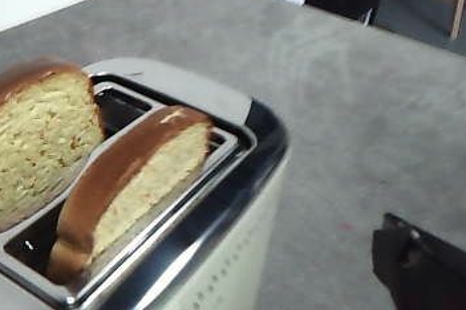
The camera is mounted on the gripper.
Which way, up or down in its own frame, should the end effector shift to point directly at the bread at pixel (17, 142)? down
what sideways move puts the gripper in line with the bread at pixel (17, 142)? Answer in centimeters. left: 7.9 centimetres
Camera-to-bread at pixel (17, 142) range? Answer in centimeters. 30.2 centimetres
